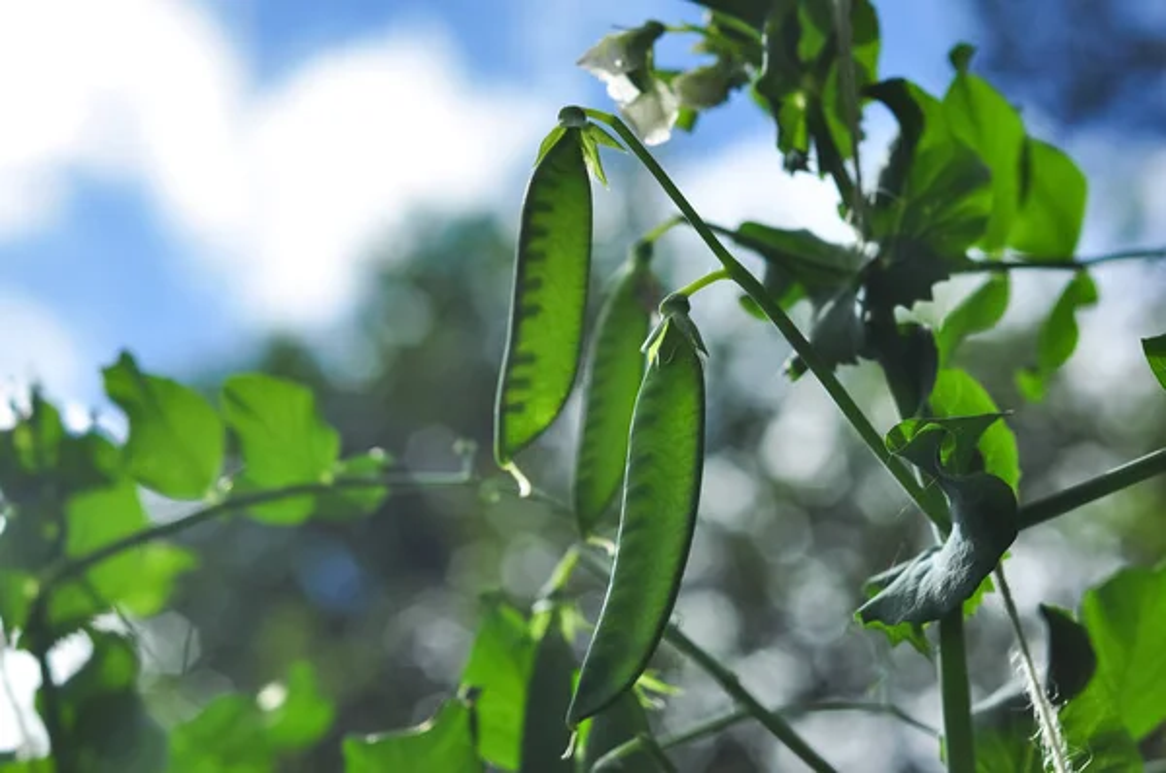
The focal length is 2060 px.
For this image, determine the depth of the white pea flower at (x=634, y=80). Report lengths in mm. 400 mm
Which is at a greater distance from the camera, the second pea pod at (x=650, y=515) or the green stem at (x=232, y=507)? the green stem
Edge to edge, how wide is the leaf with pointed tip at (x=968, y=523) in mm? 24 mm
How wide must the gripper open to fit around the second pea pod at (x=650, y=515) in mm? 11 mm
